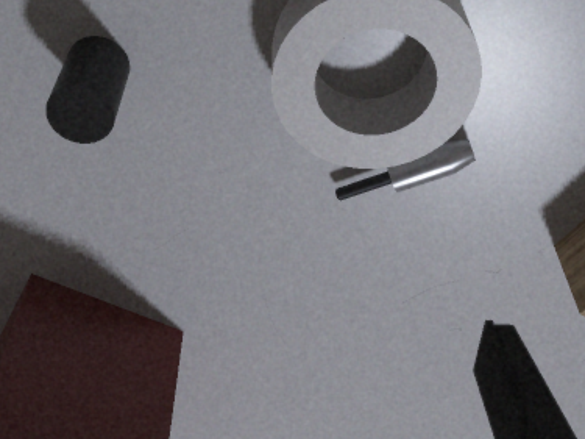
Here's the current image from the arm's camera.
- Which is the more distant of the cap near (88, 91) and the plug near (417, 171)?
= plug
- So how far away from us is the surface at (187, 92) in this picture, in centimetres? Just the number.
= 24.1
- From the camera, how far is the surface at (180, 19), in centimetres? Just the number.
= 22.6
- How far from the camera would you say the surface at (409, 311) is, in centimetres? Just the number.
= 29.9
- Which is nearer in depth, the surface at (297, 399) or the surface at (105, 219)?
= surface at (105, 219)
